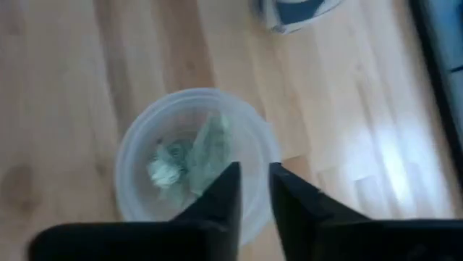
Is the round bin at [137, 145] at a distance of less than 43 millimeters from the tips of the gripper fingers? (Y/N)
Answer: N
